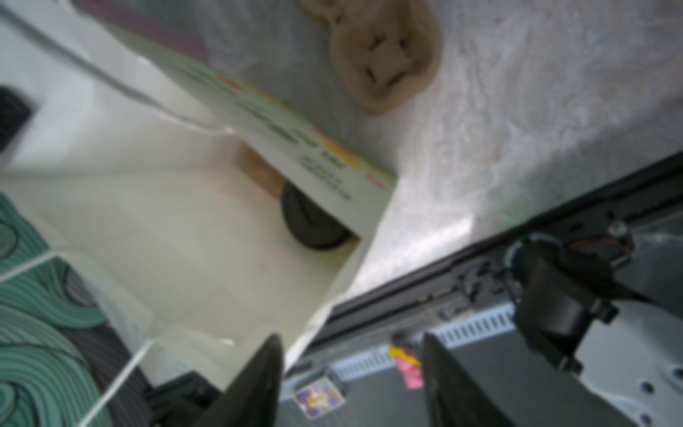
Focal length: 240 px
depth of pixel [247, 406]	7 centimetres
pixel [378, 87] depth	30 centimetres
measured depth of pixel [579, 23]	26 centimetres
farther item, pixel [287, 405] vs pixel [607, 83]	pixel [287, 405]
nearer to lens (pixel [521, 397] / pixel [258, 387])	pixel [258, 387]
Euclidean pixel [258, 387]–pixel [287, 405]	54 centimetres
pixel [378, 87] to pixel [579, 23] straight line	22 centimetres
